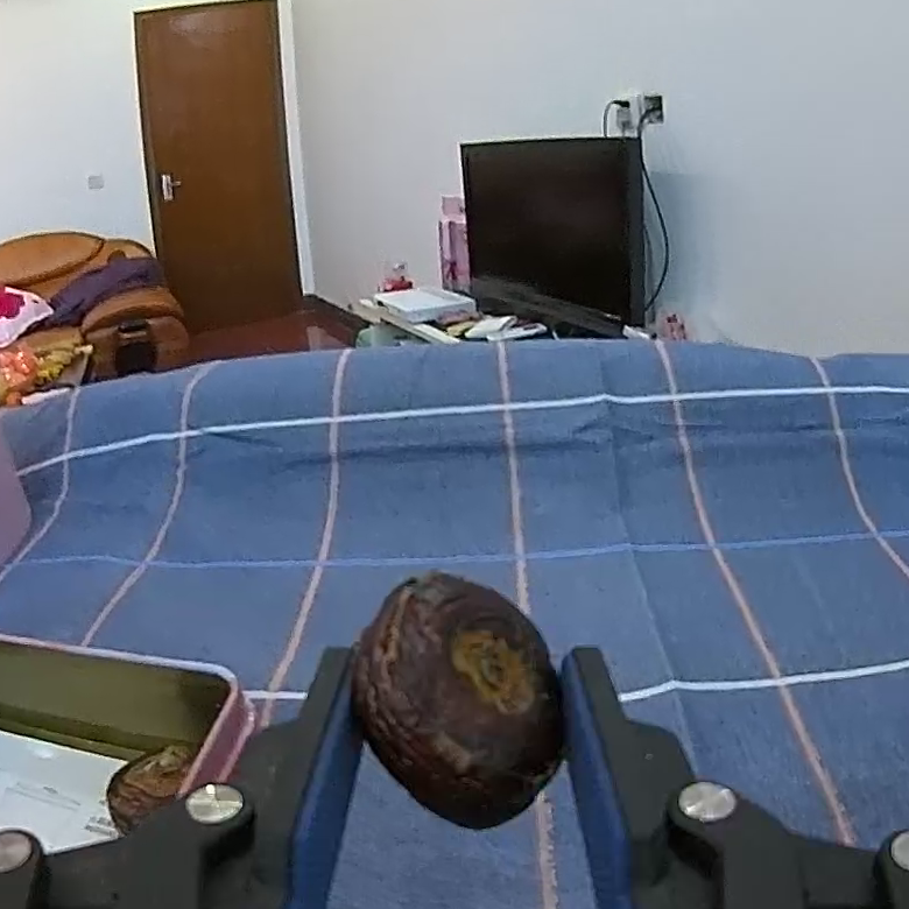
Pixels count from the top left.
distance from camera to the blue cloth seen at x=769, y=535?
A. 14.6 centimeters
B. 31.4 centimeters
B
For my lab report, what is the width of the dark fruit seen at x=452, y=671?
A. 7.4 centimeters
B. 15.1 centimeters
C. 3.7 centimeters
C
